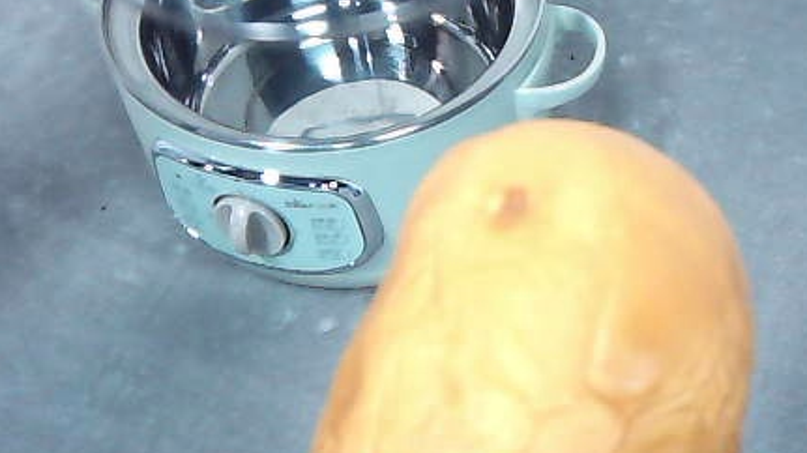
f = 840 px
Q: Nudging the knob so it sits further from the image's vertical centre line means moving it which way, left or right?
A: left
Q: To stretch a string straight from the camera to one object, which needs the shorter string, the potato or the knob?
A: the potato
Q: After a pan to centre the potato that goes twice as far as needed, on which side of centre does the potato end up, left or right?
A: left
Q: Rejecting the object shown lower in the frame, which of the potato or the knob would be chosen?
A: the knob
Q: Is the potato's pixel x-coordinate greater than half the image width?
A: yes
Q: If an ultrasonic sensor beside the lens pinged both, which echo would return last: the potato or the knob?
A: the knob
